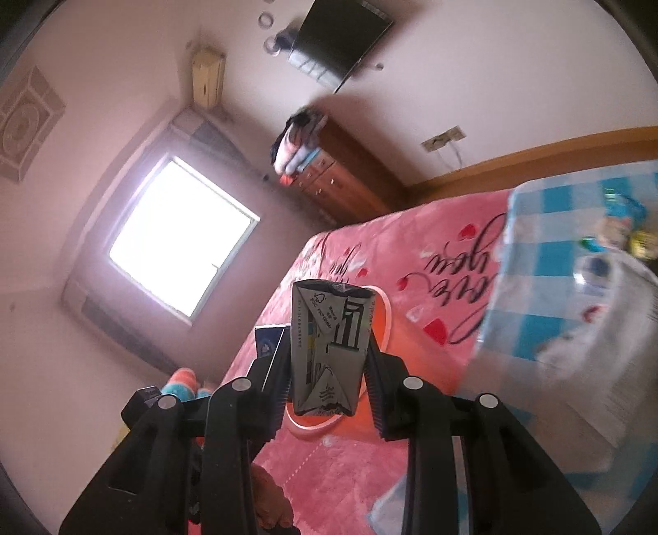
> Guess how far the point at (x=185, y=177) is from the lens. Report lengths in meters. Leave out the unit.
2.397
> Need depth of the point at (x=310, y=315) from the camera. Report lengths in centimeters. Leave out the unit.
9.8
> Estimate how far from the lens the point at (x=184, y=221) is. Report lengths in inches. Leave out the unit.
96.0
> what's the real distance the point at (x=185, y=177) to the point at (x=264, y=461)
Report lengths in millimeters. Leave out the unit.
2832
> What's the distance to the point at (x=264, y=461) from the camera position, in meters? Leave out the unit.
0.673
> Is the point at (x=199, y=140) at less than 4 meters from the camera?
yes
